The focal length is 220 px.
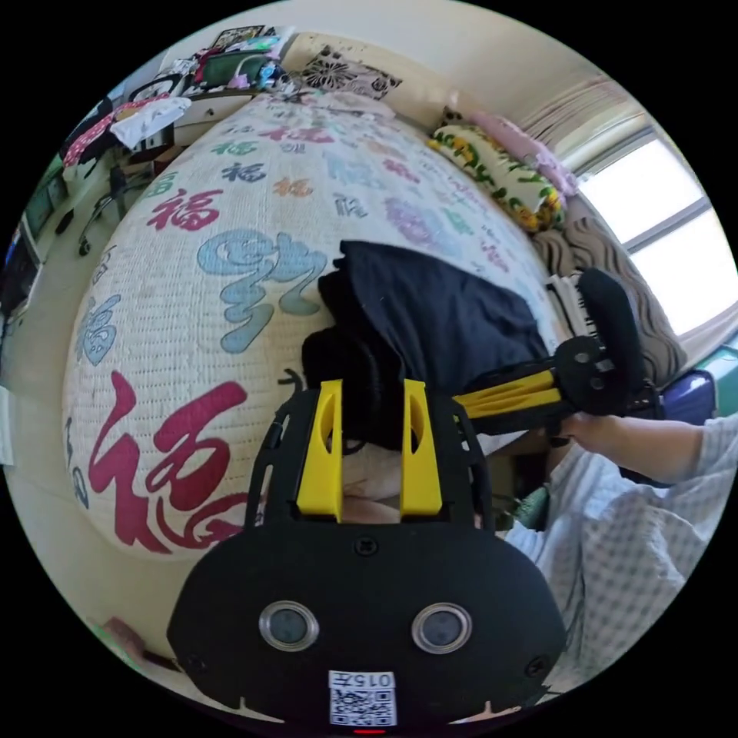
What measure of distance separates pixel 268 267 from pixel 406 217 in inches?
12.69

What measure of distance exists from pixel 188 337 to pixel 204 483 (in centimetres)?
14.2

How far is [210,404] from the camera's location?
0.164m

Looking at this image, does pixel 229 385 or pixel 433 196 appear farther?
pixel 433 196

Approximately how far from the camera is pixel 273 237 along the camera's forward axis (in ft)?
0.814

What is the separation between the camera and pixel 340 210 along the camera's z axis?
31.2 cm

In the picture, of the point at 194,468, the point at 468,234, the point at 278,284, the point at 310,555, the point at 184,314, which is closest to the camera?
the point at 310,555

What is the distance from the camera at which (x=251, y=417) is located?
0.181 m

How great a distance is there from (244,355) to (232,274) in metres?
0.111

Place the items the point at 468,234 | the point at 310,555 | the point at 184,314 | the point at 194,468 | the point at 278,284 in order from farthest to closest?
1. the point at 468,234
2. the point at 278,284
3. the point at 184,314
4. the point at 194,468
5. the point at 310,555

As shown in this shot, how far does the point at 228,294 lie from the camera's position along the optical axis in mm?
203

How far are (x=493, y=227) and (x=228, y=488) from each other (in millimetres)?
1025

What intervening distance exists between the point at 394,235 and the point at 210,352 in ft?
1.156

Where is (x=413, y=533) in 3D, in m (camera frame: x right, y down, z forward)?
(0.011, 0.042, 0.048)

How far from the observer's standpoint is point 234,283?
8.23 inches

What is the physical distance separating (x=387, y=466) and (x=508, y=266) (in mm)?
694

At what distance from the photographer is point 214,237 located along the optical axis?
0.210 m

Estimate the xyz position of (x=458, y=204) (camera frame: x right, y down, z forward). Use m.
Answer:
(0.295, -0.585, 0.553)

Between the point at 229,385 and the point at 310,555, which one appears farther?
the point at 229,385

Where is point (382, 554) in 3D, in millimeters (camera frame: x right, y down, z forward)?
(3, 45, 44)

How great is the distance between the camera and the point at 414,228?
37.9 cm

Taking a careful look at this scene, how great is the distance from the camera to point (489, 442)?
30.1 centimetres

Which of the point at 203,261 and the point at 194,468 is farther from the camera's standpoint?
the point at 203,261
